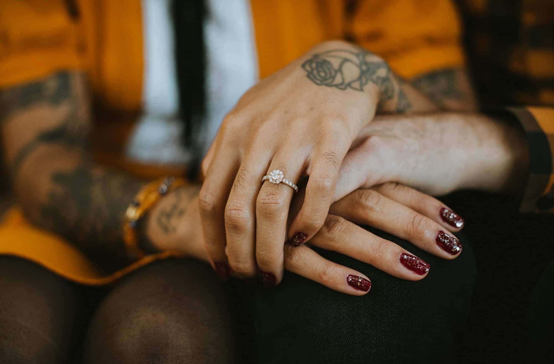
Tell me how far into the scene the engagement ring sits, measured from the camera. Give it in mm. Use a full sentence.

The z-distance from the camera to the engagement ring is 213 millimeters.

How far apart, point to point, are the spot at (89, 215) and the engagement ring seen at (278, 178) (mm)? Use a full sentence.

The Euclidean distance from the spot at (89, 215) to the engagement ring seen at (278, 178) measures 183 millimeters.

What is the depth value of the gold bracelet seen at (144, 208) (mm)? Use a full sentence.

The gold bracelet seen at (144, 208) lies at roughly 313 millimeters from the camera.

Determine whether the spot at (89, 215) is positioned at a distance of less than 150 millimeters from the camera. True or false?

False

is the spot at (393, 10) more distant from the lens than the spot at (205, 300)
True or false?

True

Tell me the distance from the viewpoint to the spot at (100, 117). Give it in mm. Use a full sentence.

The z-distance from the camera to the spot at (100, 117) is 418 millimeters.

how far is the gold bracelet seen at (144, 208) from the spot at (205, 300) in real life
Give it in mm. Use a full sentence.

The actual distance between the spot at (205, 300) and the gold bracelet seen at (144, 208) is close to 94 millimeters.

